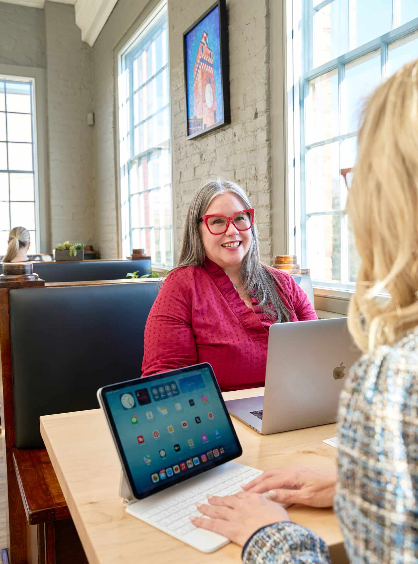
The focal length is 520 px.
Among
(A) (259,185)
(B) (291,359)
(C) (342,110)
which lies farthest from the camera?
(A) (259,185)

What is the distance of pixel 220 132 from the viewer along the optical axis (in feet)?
11.3

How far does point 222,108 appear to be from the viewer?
3311 millimetres

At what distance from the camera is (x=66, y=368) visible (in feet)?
6.00

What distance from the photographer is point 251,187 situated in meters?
3.09

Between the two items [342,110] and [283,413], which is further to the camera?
[342,110]

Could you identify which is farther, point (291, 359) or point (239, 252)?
point (239, 252)

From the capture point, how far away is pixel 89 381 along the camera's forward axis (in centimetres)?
187

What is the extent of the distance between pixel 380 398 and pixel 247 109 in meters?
2.85

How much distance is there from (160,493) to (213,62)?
10.3ft

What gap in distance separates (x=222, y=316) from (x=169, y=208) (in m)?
3.11

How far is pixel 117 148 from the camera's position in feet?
19.2

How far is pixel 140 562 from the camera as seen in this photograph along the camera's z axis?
65 centimetres

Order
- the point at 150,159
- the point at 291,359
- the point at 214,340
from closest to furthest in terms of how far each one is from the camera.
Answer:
the point at 291,359, the point at 214,340, the point at 150,159

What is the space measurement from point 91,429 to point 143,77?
15.5 feet

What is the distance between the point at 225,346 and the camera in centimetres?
160

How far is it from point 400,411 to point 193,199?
1437 mm

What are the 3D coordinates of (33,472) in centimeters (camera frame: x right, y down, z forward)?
(-53, 58, 158)

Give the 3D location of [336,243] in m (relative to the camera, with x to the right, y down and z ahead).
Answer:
(0.63, -0.19, 2.57)

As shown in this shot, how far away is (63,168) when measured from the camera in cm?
670

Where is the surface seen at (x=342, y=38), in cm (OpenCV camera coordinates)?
(63, -115, 245)

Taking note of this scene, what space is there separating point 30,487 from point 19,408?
338 mm

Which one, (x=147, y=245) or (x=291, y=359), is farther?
(x=147, y=245)
